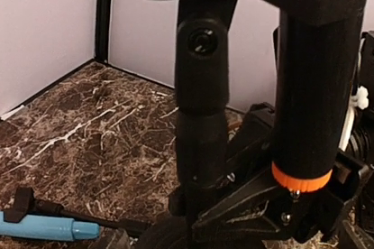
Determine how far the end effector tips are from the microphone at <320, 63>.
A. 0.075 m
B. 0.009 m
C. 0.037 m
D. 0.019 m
A.
